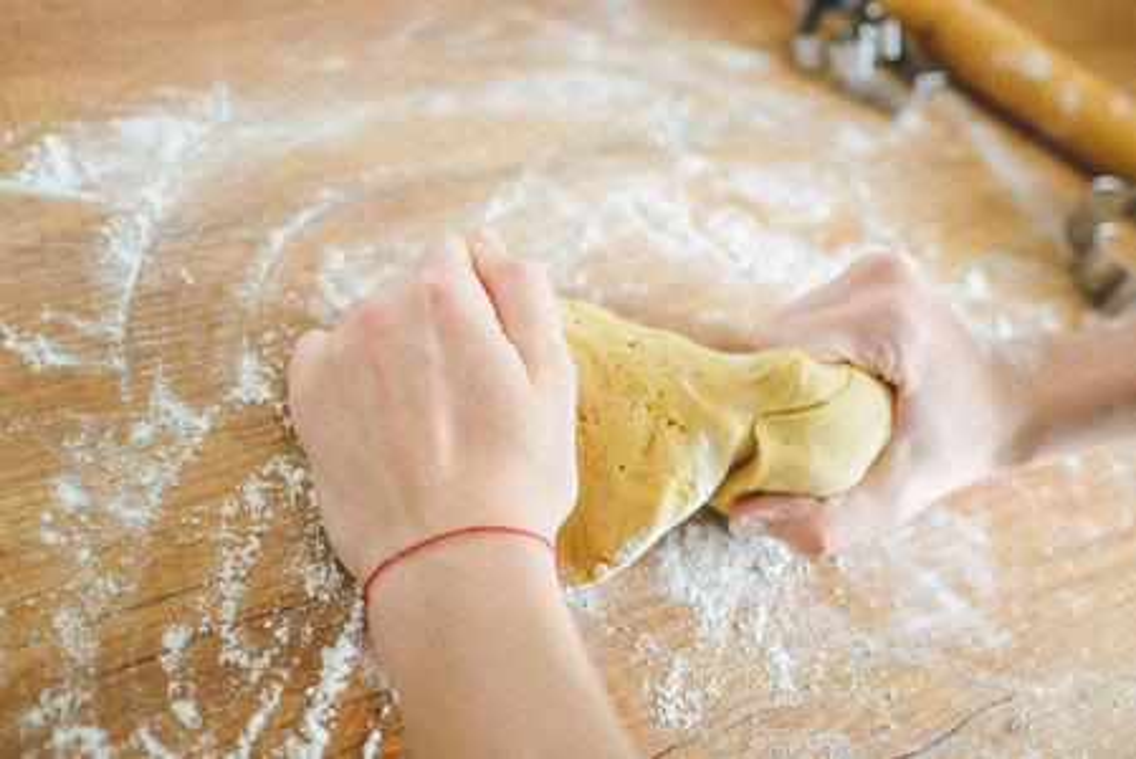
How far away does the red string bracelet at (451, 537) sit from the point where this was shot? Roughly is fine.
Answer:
29cm
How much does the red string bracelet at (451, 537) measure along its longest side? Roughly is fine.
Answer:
6cm
